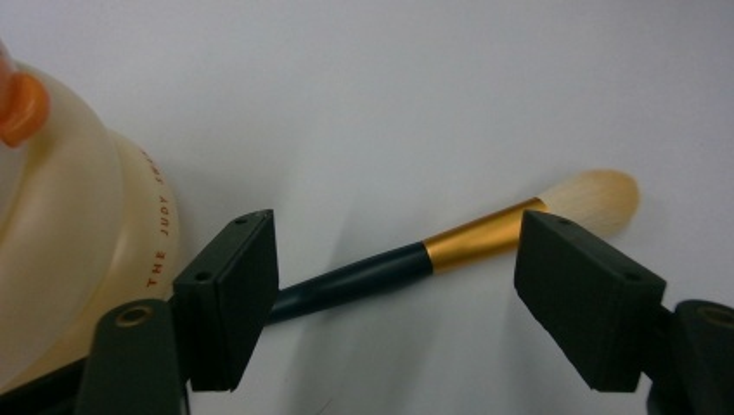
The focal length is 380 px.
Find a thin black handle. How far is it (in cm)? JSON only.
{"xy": [388, 272], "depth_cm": 13.0}
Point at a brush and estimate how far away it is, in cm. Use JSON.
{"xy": [594, 199], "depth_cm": 13.1}
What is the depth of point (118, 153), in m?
0.121
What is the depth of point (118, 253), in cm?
10.7
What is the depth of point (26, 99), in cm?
7.5
